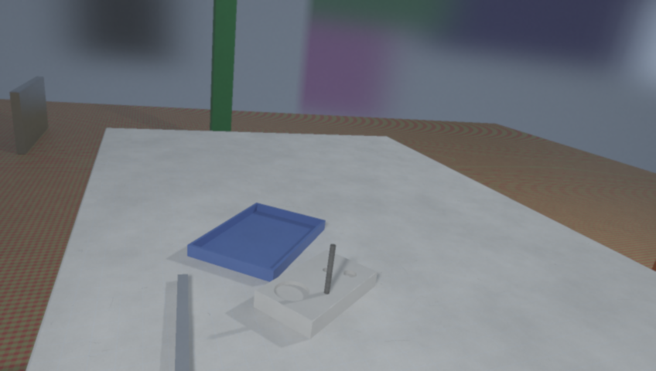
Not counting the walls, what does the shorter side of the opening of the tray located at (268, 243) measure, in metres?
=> 0.08 metres
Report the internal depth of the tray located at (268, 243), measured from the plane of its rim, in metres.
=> 0.01 metres
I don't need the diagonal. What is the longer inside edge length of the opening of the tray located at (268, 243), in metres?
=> 0.13 metres
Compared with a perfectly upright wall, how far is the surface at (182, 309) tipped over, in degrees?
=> 90 degrees
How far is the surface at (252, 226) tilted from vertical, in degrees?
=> 90 degrees
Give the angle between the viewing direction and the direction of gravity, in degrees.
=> 71 degrees
